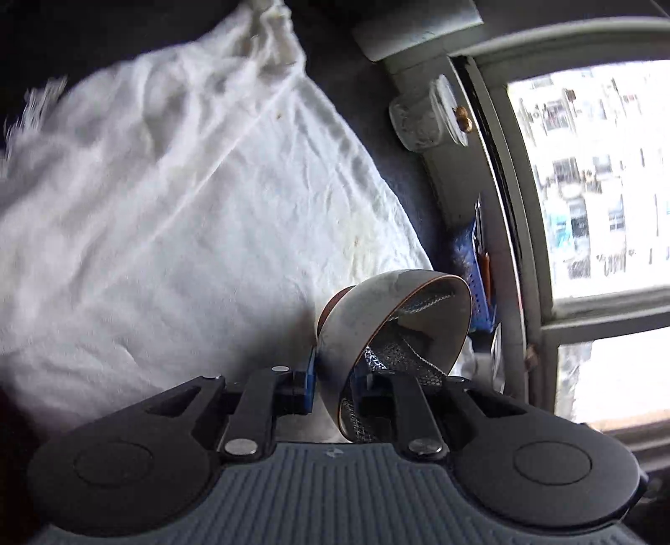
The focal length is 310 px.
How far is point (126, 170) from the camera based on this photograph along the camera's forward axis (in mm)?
110

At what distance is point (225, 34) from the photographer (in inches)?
6.20

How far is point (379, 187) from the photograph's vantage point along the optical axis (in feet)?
0.986

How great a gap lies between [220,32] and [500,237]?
486 millimetres

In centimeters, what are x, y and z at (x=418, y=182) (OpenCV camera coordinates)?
(12.4, -13.9, 42.6)

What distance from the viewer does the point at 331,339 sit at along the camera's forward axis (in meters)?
0.137

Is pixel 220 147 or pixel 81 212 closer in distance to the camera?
pixel 81 212

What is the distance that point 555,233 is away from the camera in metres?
0.513

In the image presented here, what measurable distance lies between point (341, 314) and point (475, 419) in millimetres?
85

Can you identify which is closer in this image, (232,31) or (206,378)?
(206,378)

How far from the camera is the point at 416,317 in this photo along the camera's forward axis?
0.195m

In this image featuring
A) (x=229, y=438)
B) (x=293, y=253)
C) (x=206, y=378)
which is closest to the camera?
(x=229, y=438)

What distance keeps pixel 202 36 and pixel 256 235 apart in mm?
144

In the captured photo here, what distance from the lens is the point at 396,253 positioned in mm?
323

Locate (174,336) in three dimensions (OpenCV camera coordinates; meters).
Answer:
(-0.073, 0.026, 0.130)

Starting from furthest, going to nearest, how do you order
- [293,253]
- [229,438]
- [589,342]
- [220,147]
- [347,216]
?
[589,342], [347,216], [293,253], [220,147], [229,438]

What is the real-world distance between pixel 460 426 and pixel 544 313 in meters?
0.655

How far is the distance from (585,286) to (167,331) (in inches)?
29.20

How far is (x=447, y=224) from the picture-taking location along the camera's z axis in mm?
495

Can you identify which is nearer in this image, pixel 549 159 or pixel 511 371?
pixel 549 159

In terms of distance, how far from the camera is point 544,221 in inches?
19.63

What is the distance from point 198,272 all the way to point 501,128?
51.5 cm

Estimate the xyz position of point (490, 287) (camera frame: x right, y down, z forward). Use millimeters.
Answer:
(269, 15, 487)
